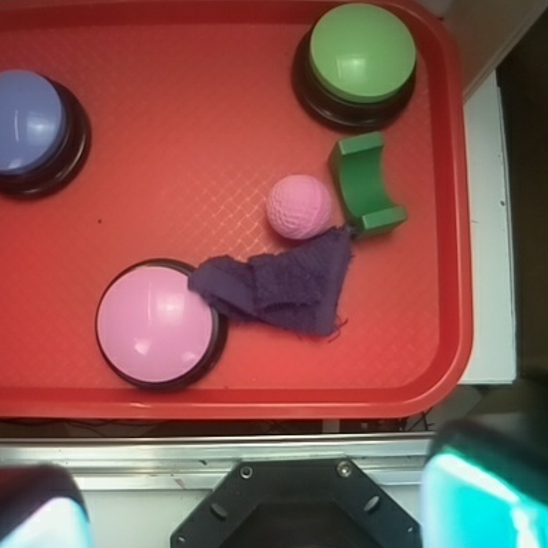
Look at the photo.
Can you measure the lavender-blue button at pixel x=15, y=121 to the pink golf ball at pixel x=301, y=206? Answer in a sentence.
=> In the real scene, the lavender-blue button at pixel x=15, y=121 and the pink golf ball at pixel x=301, y=206 are separated by 196 millimetres, point to point.
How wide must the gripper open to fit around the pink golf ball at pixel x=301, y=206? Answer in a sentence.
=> The estimated width of the pink golf ball at pixel x=301, y=206 is 43 millimetres.
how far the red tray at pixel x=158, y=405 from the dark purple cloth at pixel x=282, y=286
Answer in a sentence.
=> Measured point to point, the red tray at pixel x=158, y=405 and the dark purple cloth at pixel x=282, y=286 are 111 millimetres apart.
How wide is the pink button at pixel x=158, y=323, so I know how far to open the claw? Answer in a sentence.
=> To grasp the pink button at pixel x=158, y=323, the gripper must open about 68 millimetres.
